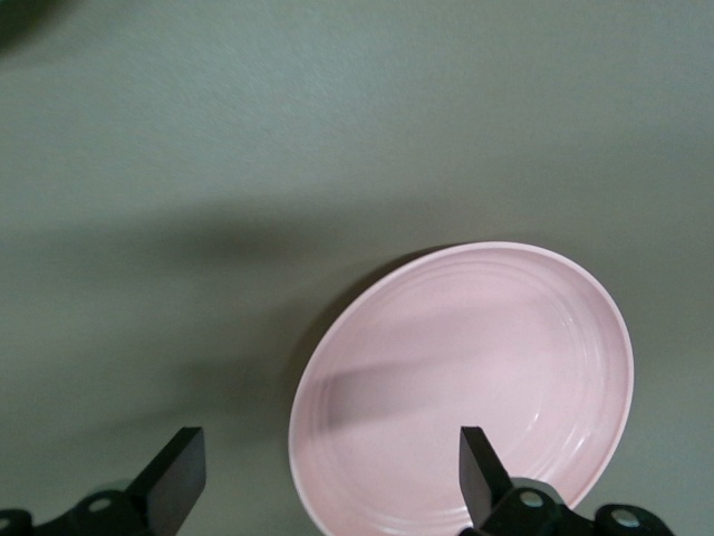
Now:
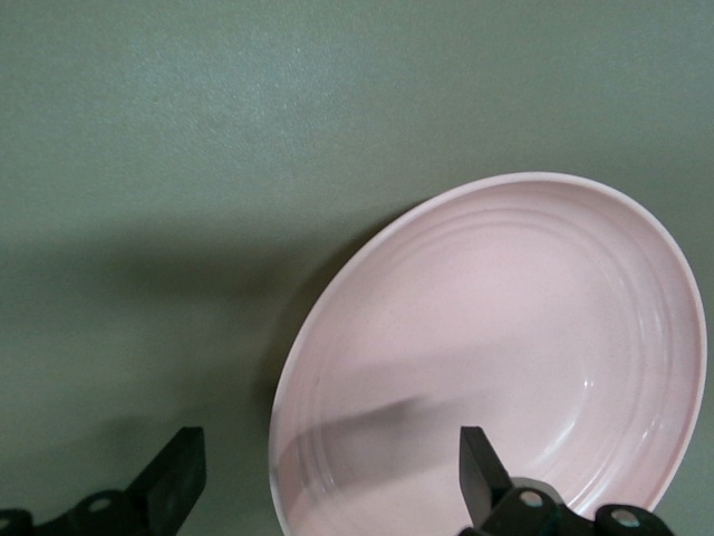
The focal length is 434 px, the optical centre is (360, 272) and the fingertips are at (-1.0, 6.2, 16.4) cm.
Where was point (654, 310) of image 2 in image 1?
[594, 343]
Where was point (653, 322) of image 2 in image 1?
[594, 353]
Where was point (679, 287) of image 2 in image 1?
[613, 326]
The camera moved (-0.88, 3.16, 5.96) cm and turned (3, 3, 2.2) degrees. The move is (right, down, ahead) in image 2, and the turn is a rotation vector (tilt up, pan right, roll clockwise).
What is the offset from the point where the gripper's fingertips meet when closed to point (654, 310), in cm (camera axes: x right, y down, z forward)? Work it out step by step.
Match in image 1: (594, 343)
Lens distortion: small
With the camera's turn undone = (594, 343) rotated by (-3, -3, -2.2) degrees = (570, 356)
Parallax in x = 570 - 654 = -84 px
Pixels from centre = 570 - 360 = 210 px
Depth = (focal length · move right - pixels from centre · move ahead) / parallax = (434 · (-0.88) - 210 · 5.96) / (-84) = (-381.92 - 1251.6) / (-84) = -1633.52 / (-84) = 19.4 cm
Right of the camera ≈ 13.3 cm
Down from the camera ≈ 1.7 cm
Offset = (right, down, depth) - fingertips = (13.3, 1.7, 19.4) - (-1.0, 6.2, 16.4) = (14.3, -4.5, 3.0) cm
Would the fingertips close on that exact spot? no
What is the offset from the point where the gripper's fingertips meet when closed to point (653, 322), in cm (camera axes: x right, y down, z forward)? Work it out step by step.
Match in image 1: (594, 353)
Lens distortion: small
With the camera's turn undone = (594, 353) rotated by (-3, -3, -2.2) degrees = (571, 366)
Parallax in x = 571 - 653 = -82 px
Pixels from centre = 571 - 360 = 211 px
Depth = (focal length · move right - pixels from centre · move ahead) / parallax = (434 · (-0.88) - 211 · 5.96) / (-82) = (-381.92 - 1257.56) / (-82) = -1639.48 / (-82) = 20.0 cm
Right of the camera ≈ 13.7 cm
Down from the camera ≈ 2.3 cm
Offset = (right, down, depth) - fingertips = (13.7, 2.3, 20.0) - (-1.0, 6.2, 16.4) = (14.7, -3.9, 3.6) cm
Would the fingertips close on that exact spot? no
